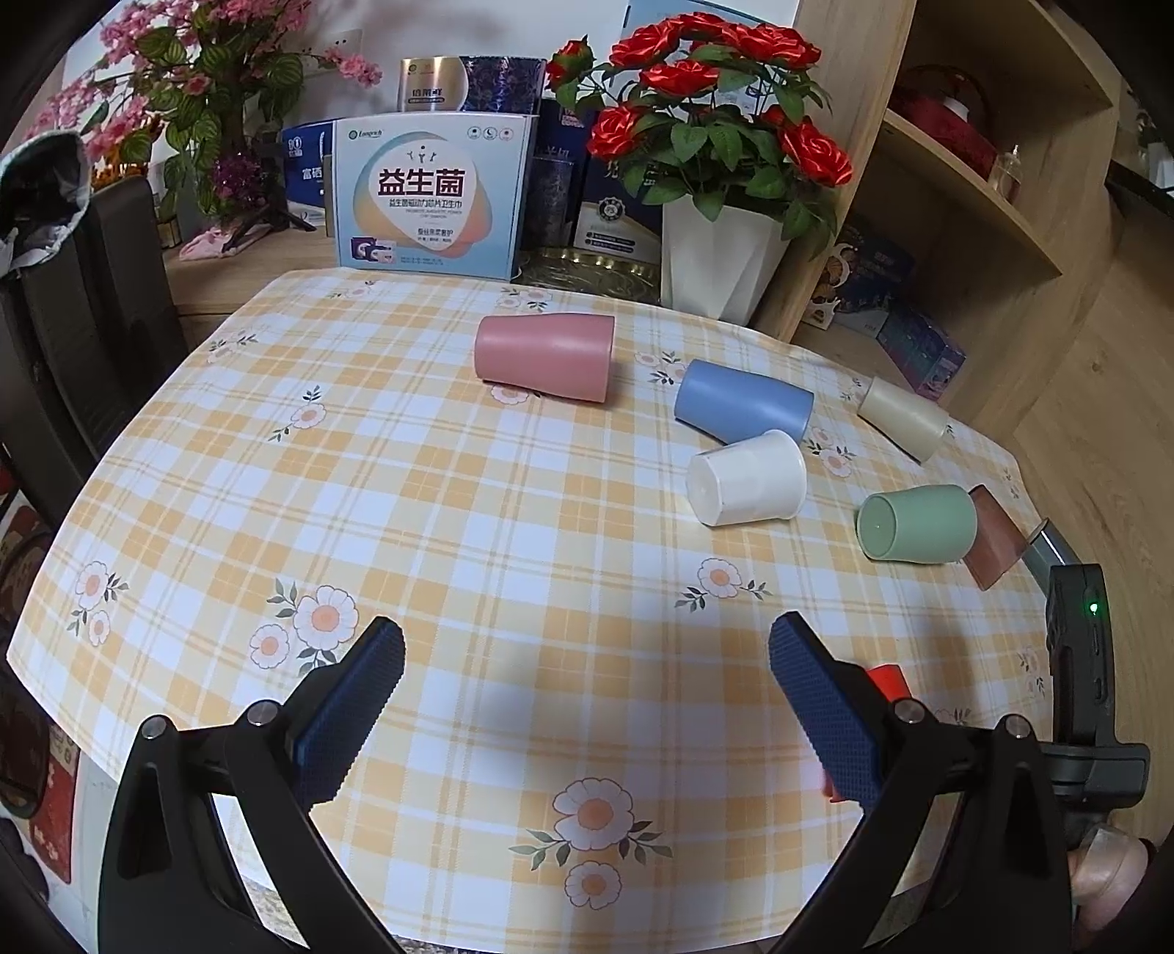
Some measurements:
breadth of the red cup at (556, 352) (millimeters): 62
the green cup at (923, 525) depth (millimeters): 280
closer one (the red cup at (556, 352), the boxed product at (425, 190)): red cup
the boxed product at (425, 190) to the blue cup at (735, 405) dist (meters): 0.473
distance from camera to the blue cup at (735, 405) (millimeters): 328
